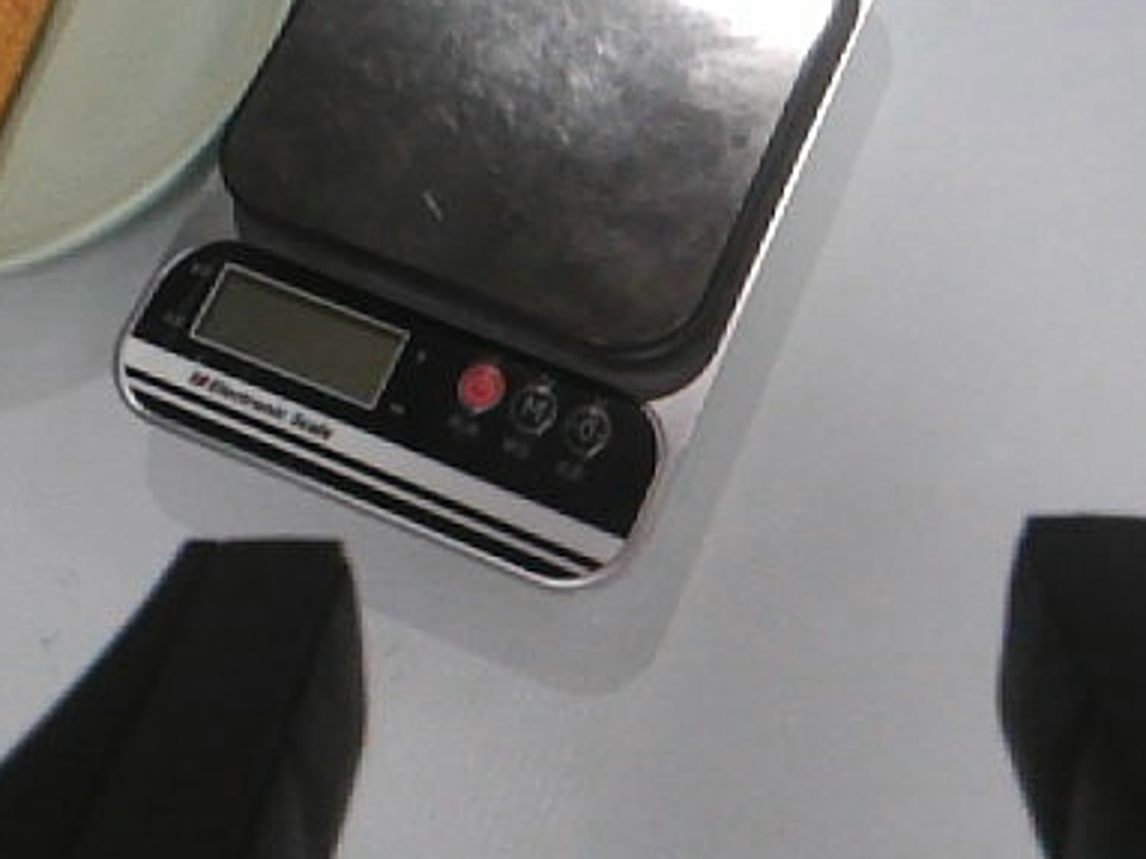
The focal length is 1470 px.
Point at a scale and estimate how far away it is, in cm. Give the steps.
Location: (519, 133)
Endpoints: (266, 60), (758, 265)
Size in pixels = sqrt((758 - 266)^2 + (265 - 60)^2) = 533 px
True size: about 14.1 cm
Depth = focal length * true size / size in pixels = 1470 * 14.1 / 533 = 38.9 cm
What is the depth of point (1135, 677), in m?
0.09
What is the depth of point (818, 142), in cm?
40.9
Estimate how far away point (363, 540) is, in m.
0.38
